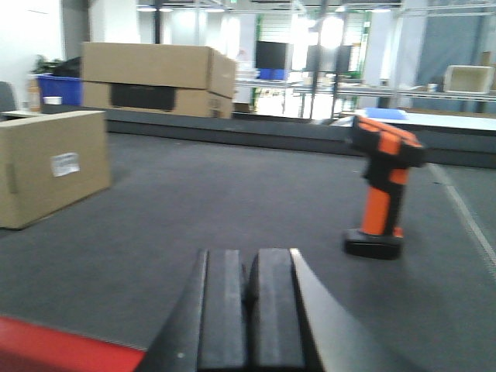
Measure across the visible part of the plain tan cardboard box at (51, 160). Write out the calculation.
Actual span ≈ 15.4 cm
Opposite edges: (47, 114), (56, 210)
Apparent span = √((56 - 47)² + (210 - 114)²) = 96 px
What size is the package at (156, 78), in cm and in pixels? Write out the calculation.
Actual span ≈ 52.4 cm
Opposite edges: (82, 74), (233, 83)
Apparent span = √((233 - 82)² + (83 - 74)²) = 151 px
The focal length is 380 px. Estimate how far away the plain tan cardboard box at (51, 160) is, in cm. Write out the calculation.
Distance = focal length × actual span / apparent span = 380 × 15.4 / 96 = 61.0 cm
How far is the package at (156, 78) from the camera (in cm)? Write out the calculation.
Distance = focal length × actual span / apparent span = 380 × 52.4 / 151 = 131.9 cm
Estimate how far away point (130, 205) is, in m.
0.669
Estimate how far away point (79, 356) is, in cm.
32.0
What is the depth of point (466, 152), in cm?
101.2
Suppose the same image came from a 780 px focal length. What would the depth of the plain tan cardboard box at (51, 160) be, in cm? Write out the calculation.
Distance = focal length × actual span / apparent span = 780 × 15.4 / 96 = 125.1 cm
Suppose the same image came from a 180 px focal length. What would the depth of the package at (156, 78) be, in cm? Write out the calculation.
Distance = focal length × actual span / apparent span = 180 × 52.4 / 151 = 62.5 cm
